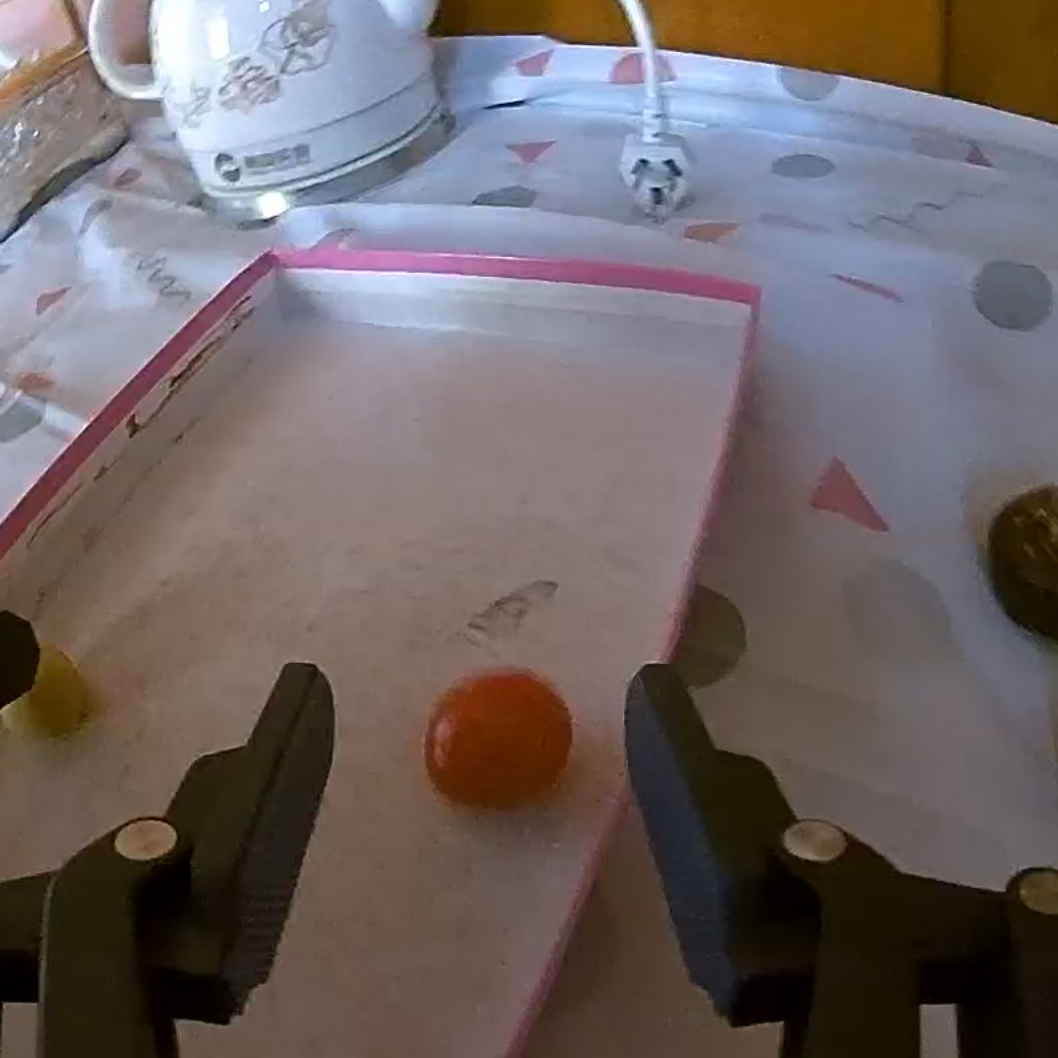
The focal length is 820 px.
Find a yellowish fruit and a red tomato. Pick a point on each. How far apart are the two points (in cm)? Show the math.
Yellowish fruit: pixel (55, 703), depth ≈ 18.5 cm
Red tomato: pixel (498, 728), depth ≈ 15.1 cm
Difference across the image ≈ 11.3 cm
Depth difference = 18.5 - 15.1 = 3.4 cm
Straight-line distance = √(difference across the image² + depth difference²) = √(11.3² + 3.4²) = 11.8 cm
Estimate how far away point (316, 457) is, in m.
0.25
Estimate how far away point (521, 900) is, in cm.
14.7
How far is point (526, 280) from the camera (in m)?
0.27
